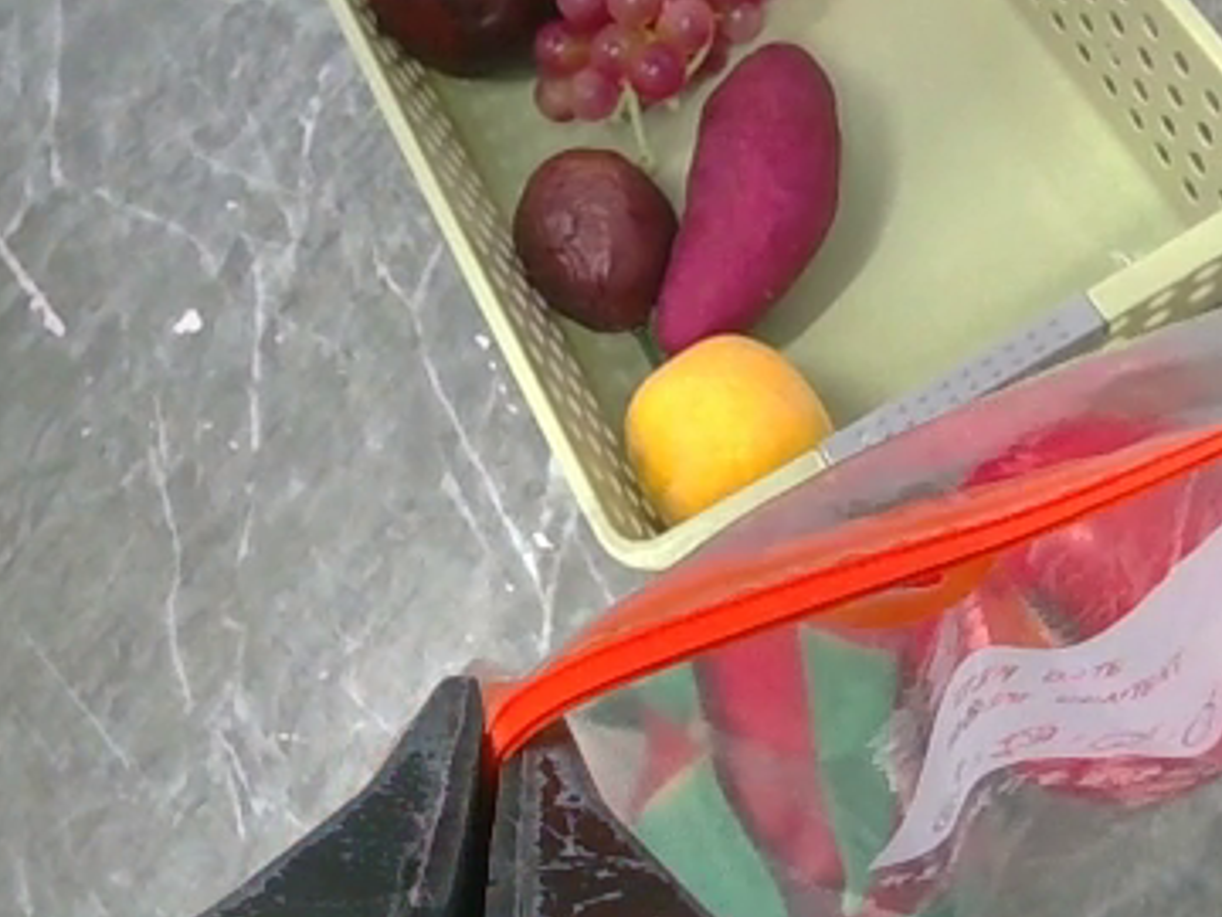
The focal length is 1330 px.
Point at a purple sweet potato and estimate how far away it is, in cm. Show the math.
Pixel: (762, 185)
Opposite edges: (688, 188), (829, 222)
Apparent size = √((829 − 688)² + (222 − 188)²) = 145 px
Actual size ≈ 4.8 cm
Depth = focal length × actual size ÷ apparent size = 1330 × 4.8 ÷ 145 = 44.0 cm
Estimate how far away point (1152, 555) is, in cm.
19.0
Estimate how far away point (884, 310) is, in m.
0.445
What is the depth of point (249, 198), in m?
0.556
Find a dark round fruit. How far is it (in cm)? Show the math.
Pixel: (599, 219)
Opposite edges: (563, 314), (621, 158)
Apparent size = √((621 − 563)² + (314 − 158)²) = 166 px
Actual size ≈ 5.5 cm
Depth = focal length × actual size ÷ apparent size = 1330 × 5.5 ÷ 166 = 44.1 cm
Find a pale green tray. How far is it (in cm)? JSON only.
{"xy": [1064, 157], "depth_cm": 43.7}
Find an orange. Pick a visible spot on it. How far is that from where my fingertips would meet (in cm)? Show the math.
Where the fingertips would meet: pixel (572, 717), depth ≈ 14.9 cm
Orange: pixel (724, 412), depth ≈ 39.7 cm
Forward = object depth − fingertip depth = 39.7 − 14.9 = 24.8 cm
Right of the fingertips ≈ 4.8 cm
Down from the fingertips ≈ -5.9 cm
Straight-line distance = √(forward² + right² + down²) = √(24.8² + 4.8² + (-5.9)²) = 25.9 cm
